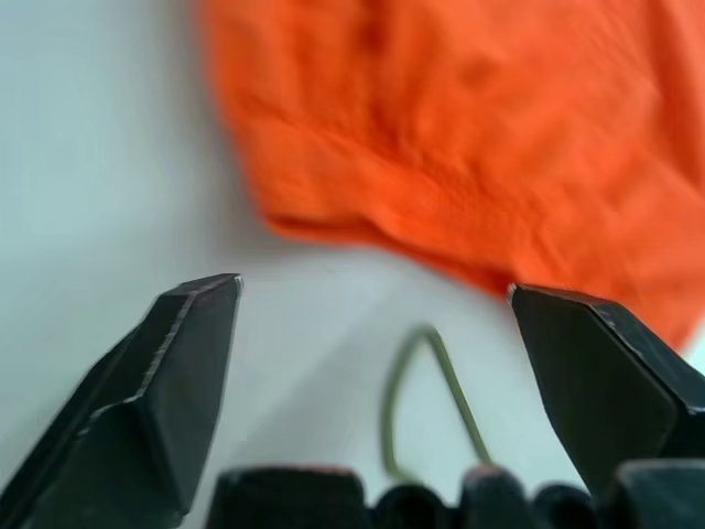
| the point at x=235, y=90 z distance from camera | 118 mm |
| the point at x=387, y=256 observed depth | 155 mm |
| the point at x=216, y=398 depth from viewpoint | 82 mm |
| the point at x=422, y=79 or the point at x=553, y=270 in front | the point at x=422, y=79 |
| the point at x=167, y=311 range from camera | 71 mm |
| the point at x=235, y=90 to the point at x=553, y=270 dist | 141 mm |
